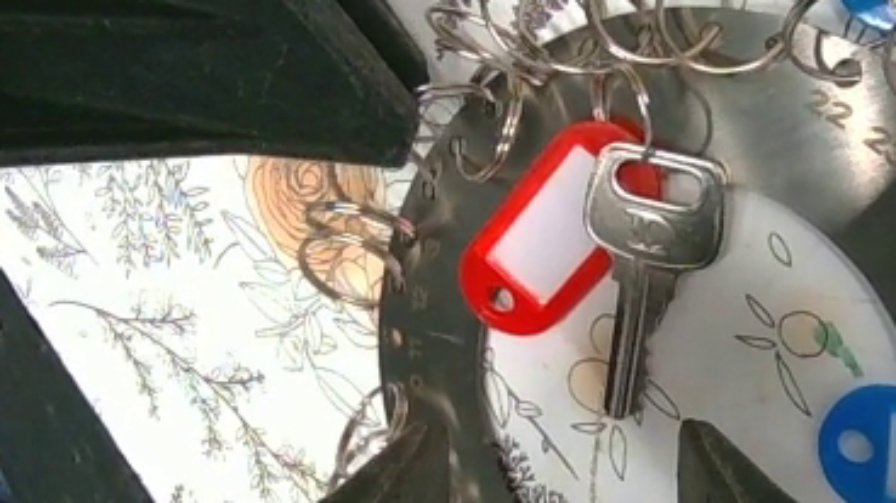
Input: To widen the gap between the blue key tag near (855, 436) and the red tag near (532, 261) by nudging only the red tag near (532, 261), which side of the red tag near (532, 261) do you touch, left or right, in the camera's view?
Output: right
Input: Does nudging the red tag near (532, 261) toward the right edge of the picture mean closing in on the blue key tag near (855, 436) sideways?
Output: yes
